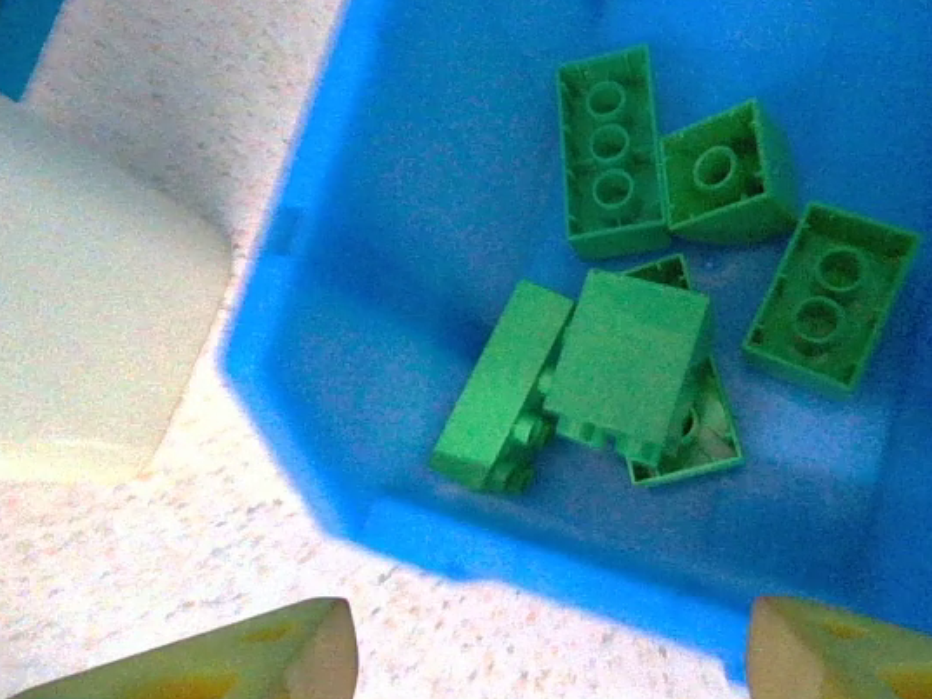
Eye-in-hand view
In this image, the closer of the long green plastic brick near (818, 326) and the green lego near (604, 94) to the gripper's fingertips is the long green plastic brick.
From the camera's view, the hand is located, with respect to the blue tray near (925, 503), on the left.
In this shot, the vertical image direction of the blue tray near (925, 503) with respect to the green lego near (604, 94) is down.
